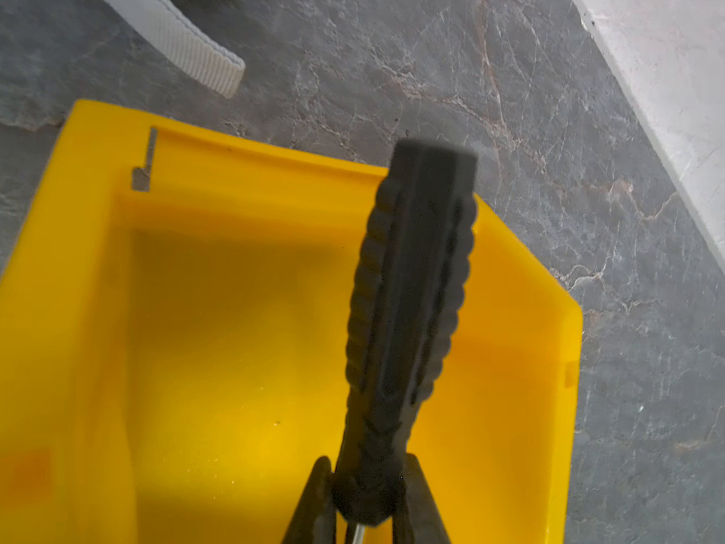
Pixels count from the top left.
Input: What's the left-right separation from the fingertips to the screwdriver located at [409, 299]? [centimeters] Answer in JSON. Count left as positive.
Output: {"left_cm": -0.8}
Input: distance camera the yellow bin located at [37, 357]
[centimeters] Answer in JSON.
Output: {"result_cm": 4.7}
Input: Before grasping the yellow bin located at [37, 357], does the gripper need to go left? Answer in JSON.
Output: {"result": true}
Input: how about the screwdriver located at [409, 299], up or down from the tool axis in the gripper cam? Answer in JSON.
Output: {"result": "up"}
